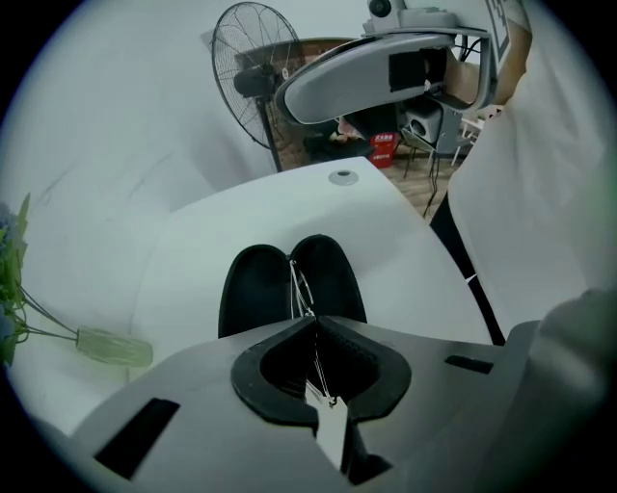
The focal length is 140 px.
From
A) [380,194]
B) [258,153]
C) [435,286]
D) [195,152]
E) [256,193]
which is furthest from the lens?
[258,153]

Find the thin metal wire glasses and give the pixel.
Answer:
(300, 288)

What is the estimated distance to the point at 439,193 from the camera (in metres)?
1.149

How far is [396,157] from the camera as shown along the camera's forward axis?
1513 millimetres

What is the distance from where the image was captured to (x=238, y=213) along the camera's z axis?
291mm

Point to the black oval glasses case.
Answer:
(253, 289)

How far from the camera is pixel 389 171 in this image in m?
1.429

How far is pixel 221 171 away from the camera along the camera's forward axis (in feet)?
2.325

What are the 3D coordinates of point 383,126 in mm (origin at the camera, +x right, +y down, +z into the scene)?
(57, -95, 90)

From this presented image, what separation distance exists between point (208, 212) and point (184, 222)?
84mm

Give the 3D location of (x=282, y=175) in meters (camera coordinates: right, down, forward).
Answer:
(-0.072, -0.180, 0.346)

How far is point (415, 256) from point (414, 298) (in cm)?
6.2

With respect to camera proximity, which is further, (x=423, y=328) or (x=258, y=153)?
(x=258, y=153)

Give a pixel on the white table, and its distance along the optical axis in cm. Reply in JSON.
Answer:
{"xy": [394, 226], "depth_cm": 21.4}

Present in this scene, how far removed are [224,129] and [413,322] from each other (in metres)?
1.306

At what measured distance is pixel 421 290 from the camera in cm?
15.4

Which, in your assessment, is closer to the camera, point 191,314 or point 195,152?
point 191,314

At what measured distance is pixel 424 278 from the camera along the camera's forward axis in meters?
0.161

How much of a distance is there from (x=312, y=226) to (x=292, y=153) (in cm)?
178.8

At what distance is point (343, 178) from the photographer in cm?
30.3
